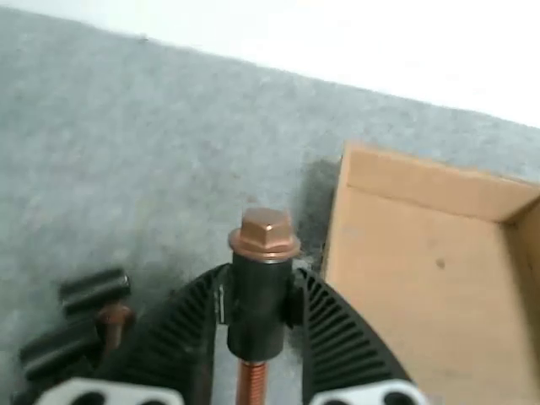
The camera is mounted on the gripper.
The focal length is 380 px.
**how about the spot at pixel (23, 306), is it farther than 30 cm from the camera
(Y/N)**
N

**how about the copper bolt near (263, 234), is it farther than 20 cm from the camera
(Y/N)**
N

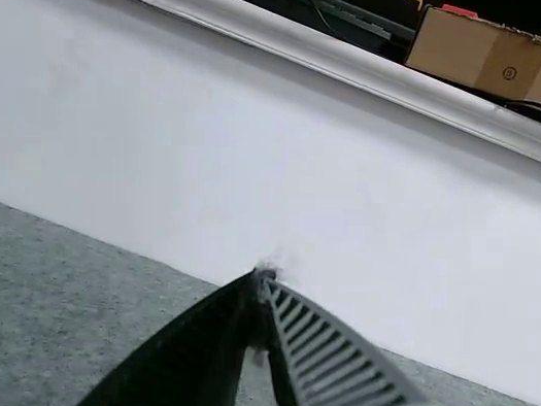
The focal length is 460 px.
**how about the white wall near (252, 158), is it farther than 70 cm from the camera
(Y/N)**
N

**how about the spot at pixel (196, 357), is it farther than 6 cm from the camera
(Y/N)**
Y

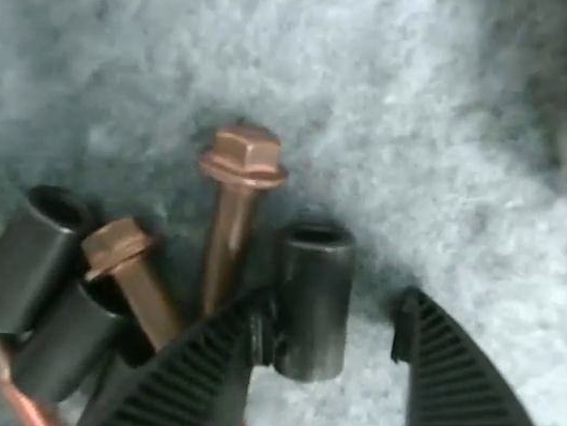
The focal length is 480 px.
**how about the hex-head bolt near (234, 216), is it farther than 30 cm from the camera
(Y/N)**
N

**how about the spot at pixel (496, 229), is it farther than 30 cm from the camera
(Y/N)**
N

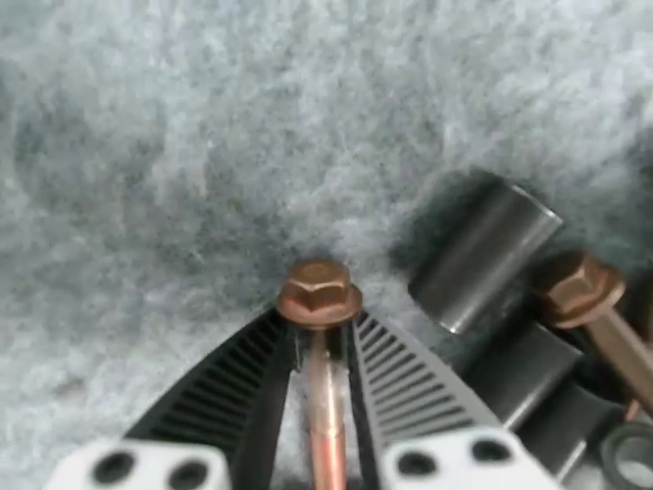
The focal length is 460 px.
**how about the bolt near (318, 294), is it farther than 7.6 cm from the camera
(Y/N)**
Y

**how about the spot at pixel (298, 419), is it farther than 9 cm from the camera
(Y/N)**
Y

